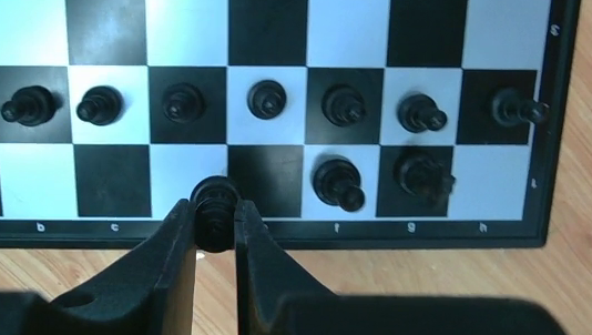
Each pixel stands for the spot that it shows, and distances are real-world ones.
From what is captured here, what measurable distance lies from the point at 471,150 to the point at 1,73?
0.634 feet

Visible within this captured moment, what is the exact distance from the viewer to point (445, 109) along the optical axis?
202 millimetres

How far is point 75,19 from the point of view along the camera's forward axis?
173 millimetres

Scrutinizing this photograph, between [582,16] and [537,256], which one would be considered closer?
[582,16]

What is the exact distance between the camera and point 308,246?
0.208 metres

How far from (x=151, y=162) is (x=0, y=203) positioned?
0.066 m

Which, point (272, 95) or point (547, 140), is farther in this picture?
point (547, 140)

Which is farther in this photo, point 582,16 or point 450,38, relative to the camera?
point 582,16

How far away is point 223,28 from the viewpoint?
7.13 inches

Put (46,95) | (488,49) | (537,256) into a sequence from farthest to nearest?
(537,256) → (488,49) → (46,95)

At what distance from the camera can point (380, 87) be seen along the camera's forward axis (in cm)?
19.5

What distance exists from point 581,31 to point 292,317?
0.233 m

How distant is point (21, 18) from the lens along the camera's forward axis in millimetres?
170

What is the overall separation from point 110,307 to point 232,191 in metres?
0.098

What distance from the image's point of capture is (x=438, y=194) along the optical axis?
0.594 ft

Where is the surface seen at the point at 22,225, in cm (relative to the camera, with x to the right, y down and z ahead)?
(-11.5, 2.5, 18.9)

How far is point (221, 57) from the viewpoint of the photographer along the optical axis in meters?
0.184

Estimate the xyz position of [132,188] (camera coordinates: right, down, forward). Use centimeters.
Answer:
(-6.8, 0.8, 19.1)

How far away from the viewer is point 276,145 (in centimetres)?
19.5

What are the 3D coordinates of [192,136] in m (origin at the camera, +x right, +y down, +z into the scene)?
(-0.042, -0.012, 0.189)

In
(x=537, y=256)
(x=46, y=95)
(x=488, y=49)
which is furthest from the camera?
(x=537, y=256)

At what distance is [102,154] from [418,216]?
0.135 metres

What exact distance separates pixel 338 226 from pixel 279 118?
0.053 m
